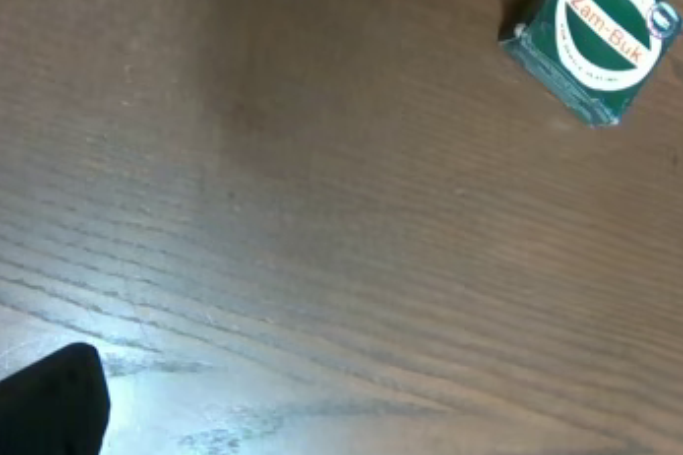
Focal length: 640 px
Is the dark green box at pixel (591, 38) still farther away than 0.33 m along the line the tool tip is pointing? no
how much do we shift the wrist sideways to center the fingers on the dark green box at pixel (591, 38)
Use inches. 3.3 in to the right
